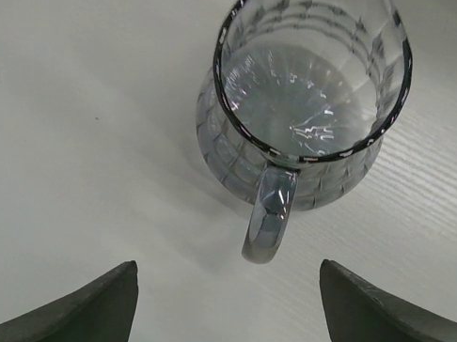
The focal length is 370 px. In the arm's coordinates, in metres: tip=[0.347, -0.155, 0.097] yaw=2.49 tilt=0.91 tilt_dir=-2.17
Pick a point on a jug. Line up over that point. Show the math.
Jug: at (306, 90)
Where the gripper would land: (237, 256)
Offset right in the image ≈ 0.044 m
Offset up in the image ≈ 0.104 m
Image right, in the arm's axes = (cos(yaw), sin(yaw)) = (cos(2.49), sin(2.49)) = (-0.795, 0.606)
Image up, in the arm's axes = (-sin(yaw), cos(yaw)) = (-0.606, -0.795)
Move = offset right * image right + offset up * image up = 0.044 * (-0.795, 0.606) + 0.104 * (-0.606, -0.795) = (-0.098, -0.056) m
Goal = tip + move = (0.347, -0.155) + (-0.098, -0.056) = (0.249, -0.211) m
Distance to move = sqrt((-0.098)^2 + (-0.056)^2) = 0.113 m
Lined up before the move (within 0.02 m)? 0.113 >= 0.02, so no
